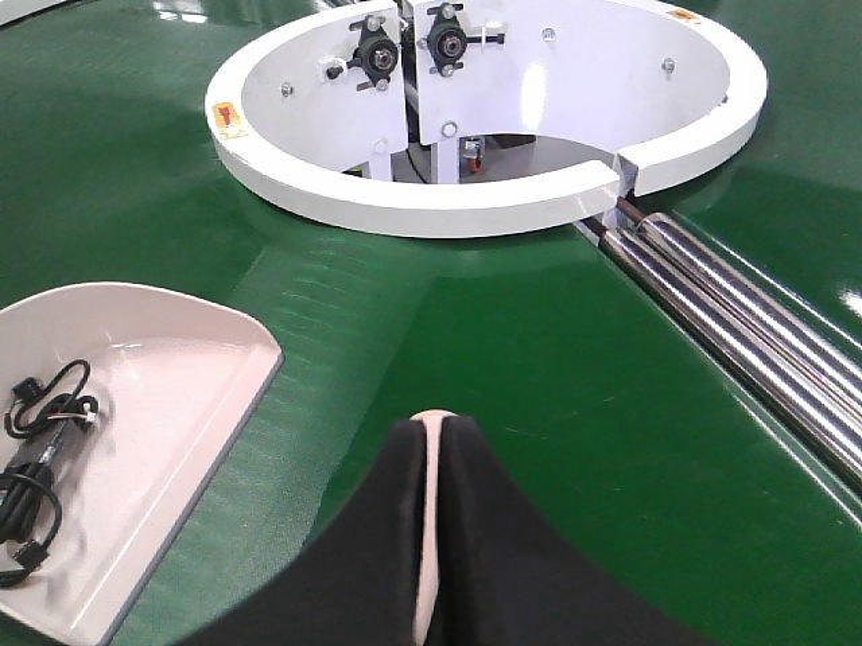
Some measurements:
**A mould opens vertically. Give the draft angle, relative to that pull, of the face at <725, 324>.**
89°

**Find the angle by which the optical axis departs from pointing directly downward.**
47°

